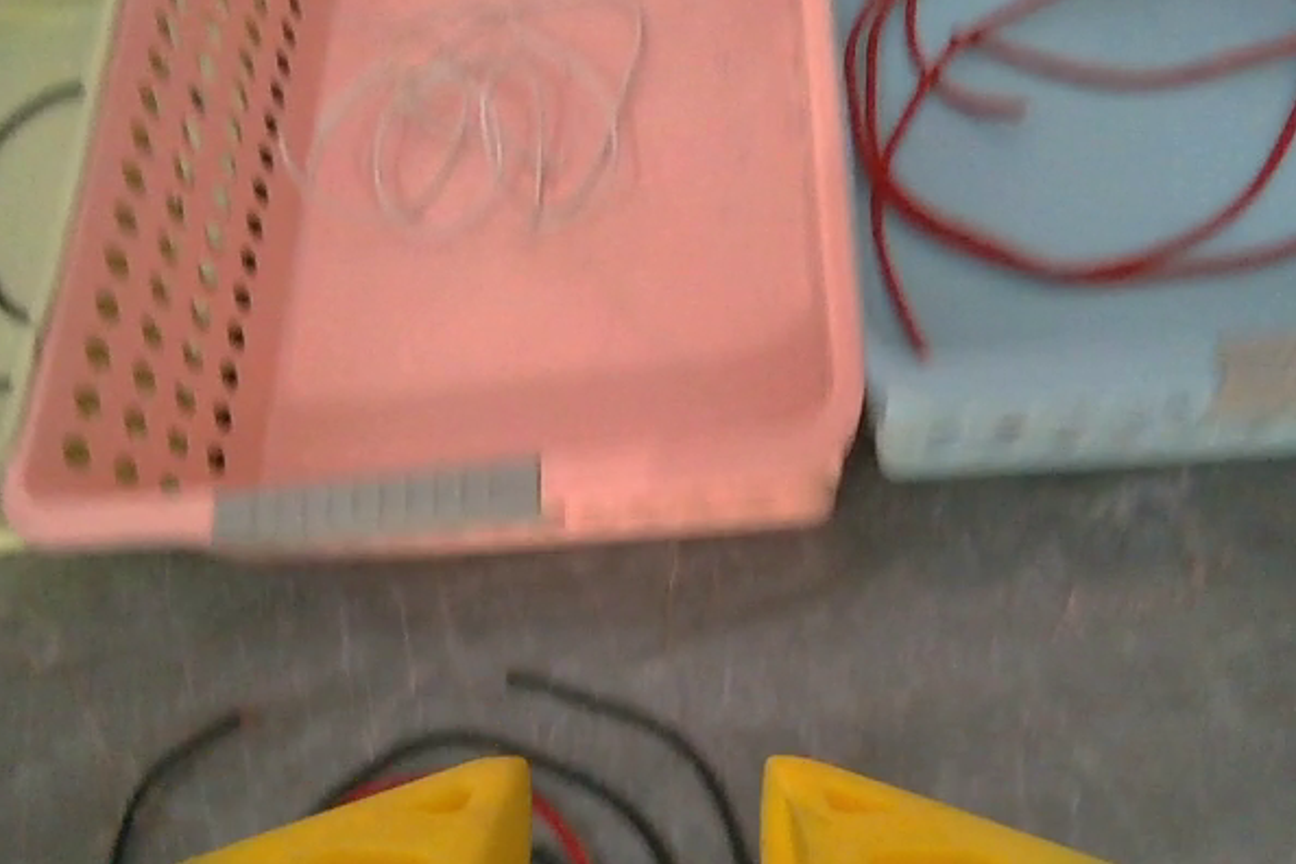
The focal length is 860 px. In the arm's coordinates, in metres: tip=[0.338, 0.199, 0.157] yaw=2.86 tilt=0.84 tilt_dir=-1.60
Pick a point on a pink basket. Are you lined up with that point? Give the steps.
Pink basket: pixel (276, 374)
Going straight down, the gripper lands at: (796, 791)
Gap right in the image ≈ -0.173 m
Gap up in the image ≈ 0.141 m
Image right, in the arm's axes = (cos(yaw), sin(yaw)) = (cos(2.86), sin(2.86)) = (-0.961, 0.278)
Image up, in the arm's axes = (-sin(yaw), cos(yaw)) = (-0.278, -0.961)
Move = gap right × image right + gap up × image up = -0.173 × (-0.961, 0.278) + 0.141 × (-0.278, -0.961) = (0.127, -0.184) m
Goal = tip + move = (0.338, 0.199) + (0.127, -0.184) = (0.465, 0.015) m
Distance to move = √(0.127² + (-0.184)²) = 0.224 m
Lined up (within 0.02 m)? 0.224 ≥ 0.02, so no
